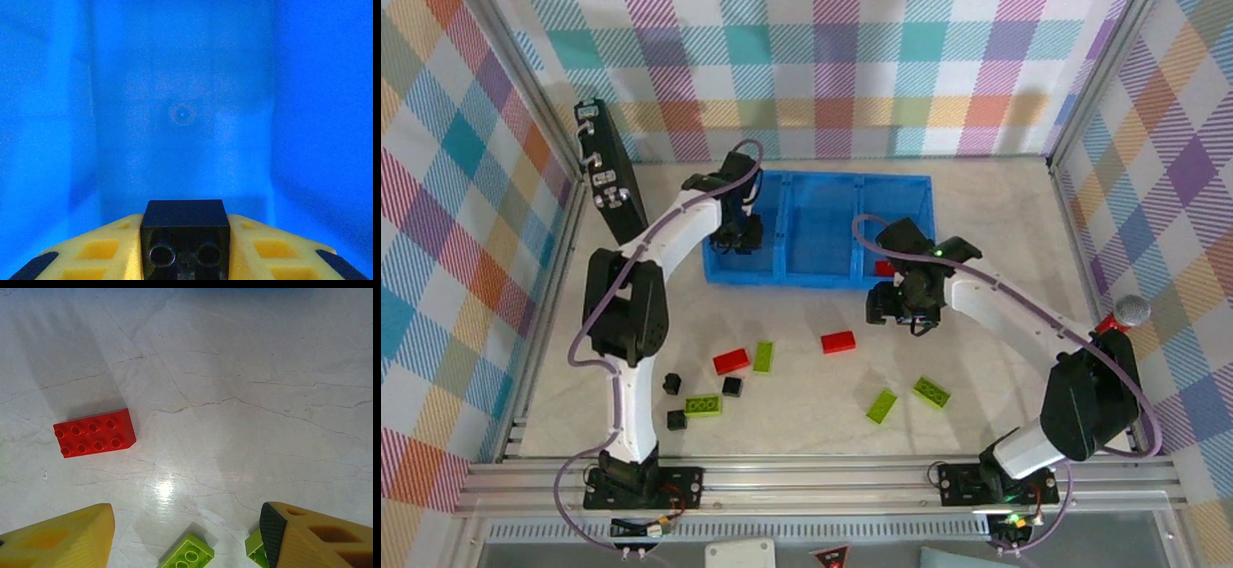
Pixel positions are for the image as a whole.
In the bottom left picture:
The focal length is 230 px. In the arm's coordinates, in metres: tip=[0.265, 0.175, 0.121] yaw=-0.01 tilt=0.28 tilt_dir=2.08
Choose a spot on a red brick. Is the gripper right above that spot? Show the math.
Red brick: at (94, 434)
Where the gripper would land: (204, 441)
Gap right in the picture ≈ -0.090 m
Gap up in the picture ≈ 0.010 m
Picture right, in the arm's axes = (cos(yaw), sin(yaw)) = (cos(-0.01), sin(-0.01)) = (1.000, -0.010)
Picture up, in the arm's axes = (-sin(yaw), cos(yaw)) = (0.010, 1.000)
Move = gap right * picture right + gap up * picture up = -0.090 * (1.000, -0.010) + 0.010 * (0.010, 1.000) = (-0.090, 0.011) m
Target = tip + move = (0.265, 0.175) + (-0.090, 0.011) = (0.175, 0.186) m
Length of the move = sqrt((-0.090)^2 + 0.011^2) = 0.091 m
Lined up (within 0.02 m)? 0.091 >= 0.02, so no
